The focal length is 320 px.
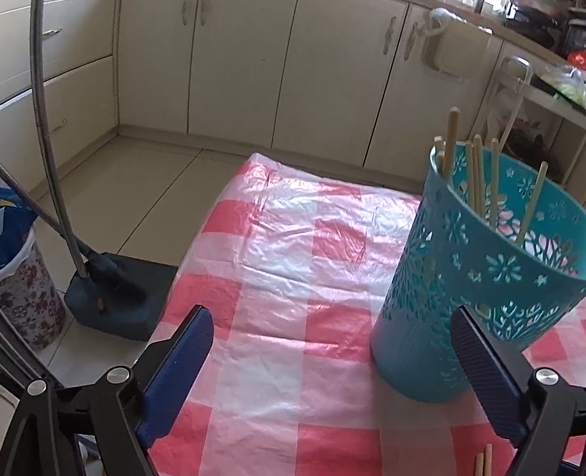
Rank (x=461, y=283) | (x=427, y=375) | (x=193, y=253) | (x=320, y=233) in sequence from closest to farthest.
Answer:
(x=461, y=283) < (x=427, y=375) < (x=193, y=253) < (x=320, y=233)

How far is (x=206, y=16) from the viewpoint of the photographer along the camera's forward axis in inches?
36.87

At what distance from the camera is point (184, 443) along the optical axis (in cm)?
16.3

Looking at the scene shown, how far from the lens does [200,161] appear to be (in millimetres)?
1245

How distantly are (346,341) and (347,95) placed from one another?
102.0 centimetres

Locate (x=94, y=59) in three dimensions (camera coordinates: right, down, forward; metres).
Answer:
(-0.796, -0.665, 0.940)

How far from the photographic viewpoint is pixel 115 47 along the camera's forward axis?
1.023 meters

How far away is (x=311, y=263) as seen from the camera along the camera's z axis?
11.98 inches

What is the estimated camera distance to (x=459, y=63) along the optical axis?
0.824 m

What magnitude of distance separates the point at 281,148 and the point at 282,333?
109.7cm

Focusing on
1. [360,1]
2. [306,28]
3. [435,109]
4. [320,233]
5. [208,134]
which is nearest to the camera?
[320,233]

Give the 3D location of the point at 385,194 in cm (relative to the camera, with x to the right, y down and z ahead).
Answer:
(12.5, -5.9, 42.3)

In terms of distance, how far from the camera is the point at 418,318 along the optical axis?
0.172 m

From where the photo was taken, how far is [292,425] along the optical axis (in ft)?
0.611

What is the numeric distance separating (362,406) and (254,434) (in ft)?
0.253

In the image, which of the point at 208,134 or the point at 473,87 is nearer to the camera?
the point at 473,87

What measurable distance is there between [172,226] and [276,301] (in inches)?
30.66

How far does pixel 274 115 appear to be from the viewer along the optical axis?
1.161 meters

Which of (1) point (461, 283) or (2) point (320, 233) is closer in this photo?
(1) point (461, 283)

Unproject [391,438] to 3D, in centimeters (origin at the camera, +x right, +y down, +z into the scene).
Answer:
(6.3, 13.9, 18.4)

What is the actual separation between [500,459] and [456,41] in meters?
1.035

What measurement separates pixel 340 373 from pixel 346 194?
0.240 metres
